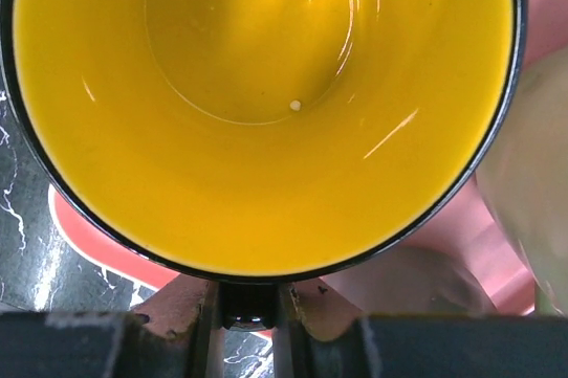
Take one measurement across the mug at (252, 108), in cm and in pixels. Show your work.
Real span ≈ 9.0 cm
Edges: (12, 108), (505, 108)
Apparent span = 505 − 12 = 493 px
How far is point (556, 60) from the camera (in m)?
0.13
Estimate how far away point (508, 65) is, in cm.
7.2
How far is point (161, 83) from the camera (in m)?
0.12
